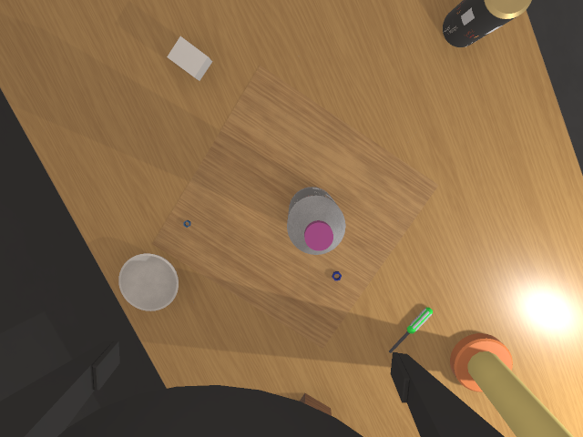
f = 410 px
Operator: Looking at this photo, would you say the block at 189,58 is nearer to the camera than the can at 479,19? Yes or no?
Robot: no
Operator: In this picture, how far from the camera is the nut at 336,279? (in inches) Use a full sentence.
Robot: From the lens, the nut at 336,279 is about 24.5 inches away.
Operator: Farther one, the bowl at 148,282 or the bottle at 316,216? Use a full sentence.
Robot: Of the bowl at 148,282 and the bottle at 316,216, the camera is farther from the bowl.
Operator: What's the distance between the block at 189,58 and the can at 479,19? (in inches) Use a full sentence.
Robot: The Euclidean distance from the block at 189,58 to the can at 479,19 measures 14.2 inches.
